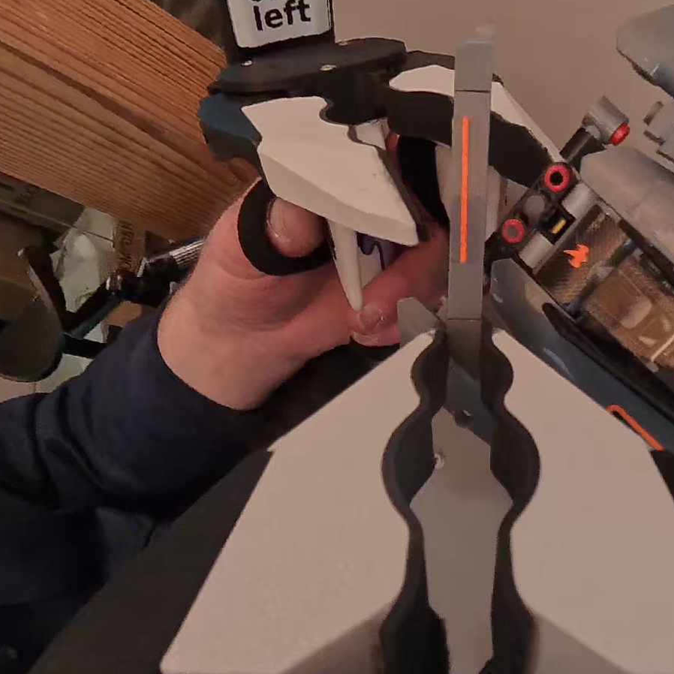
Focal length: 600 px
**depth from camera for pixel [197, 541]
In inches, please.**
3.2 in

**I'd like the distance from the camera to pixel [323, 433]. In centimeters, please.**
9.9 cm

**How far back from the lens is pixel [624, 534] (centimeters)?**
7.2 cm

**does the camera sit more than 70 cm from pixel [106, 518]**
nope

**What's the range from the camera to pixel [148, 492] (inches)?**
16.7 in

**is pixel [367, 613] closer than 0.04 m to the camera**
nope

